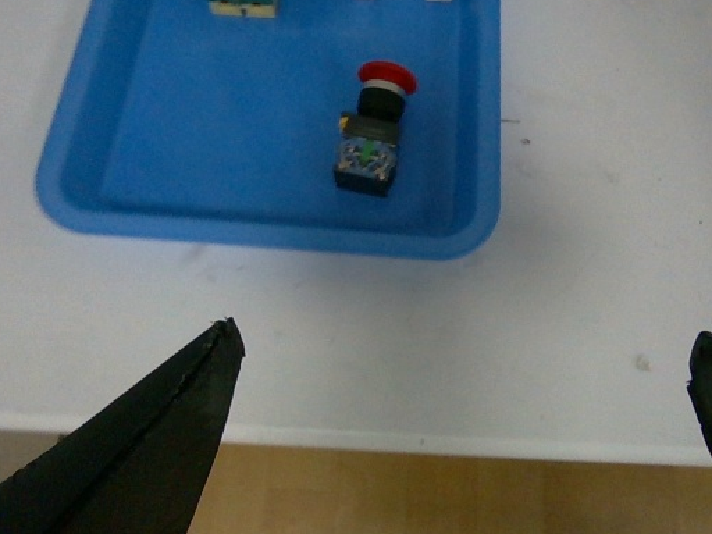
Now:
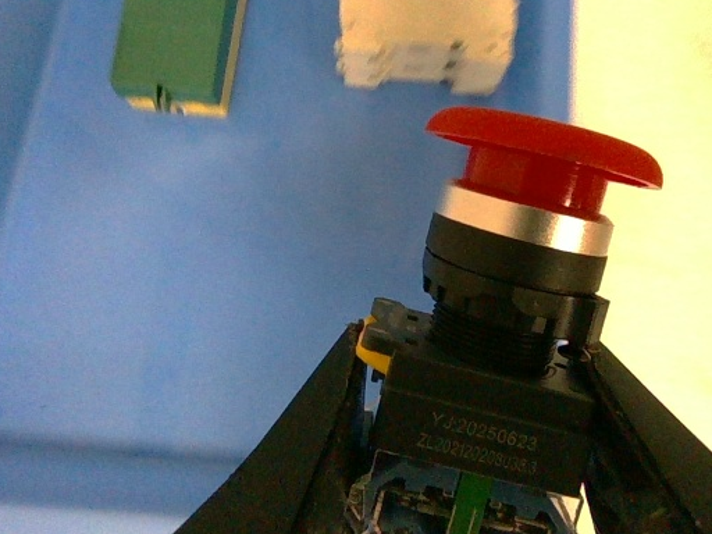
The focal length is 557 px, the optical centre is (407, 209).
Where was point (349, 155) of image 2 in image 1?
[357, 38]
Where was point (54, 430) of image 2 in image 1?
[166, 200]
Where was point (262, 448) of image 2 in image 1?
on the gripper
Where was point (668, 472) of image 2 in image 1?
on the gripper
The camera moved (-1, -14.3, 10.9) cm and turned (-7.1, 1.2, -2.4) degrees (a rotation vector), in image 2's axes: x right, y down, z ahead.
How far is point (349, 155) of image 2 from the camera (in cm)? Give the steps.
Match in image 1: (357, 38)
Lens distortion: small
With the camera's turn undone = (357, 38) rotated by (7.1, -1.2, 2.4) degrees = (352, -44)
Disparity in y = -44 - 155 = -199 px
Pixels from centre = -44 - 209 = -253 px
Depth = (focal length · move down - pixels from centre · move ahead) / disparity = (557 · (-14.3) - (-253) · 10.9) / (-199) = (-7965.1 - (-2757.7)) / (-199) = -5207.4 / (-199) = 26.2 cm
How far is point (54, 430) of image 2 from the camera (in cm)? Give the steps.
Match in image 1: (166, 200)
Lens distortion: small
With the camera's turn undone = (166, 200) rotated by (7.1, -1.2, 2.4) degrees = (151, 119)
Disparity in y = 119 - 430 = -311 px
Pixels from centre = 119 - 209 = -90 px
Depth = (focal length · move down - pixels from centre · move ahead) / disparity = (557 · (-14.3) - (-90) · 10.9) / (-311) = (-7965.1 - (-981)) / (-311) = -6984.1 / (-311) = 22.5 cm
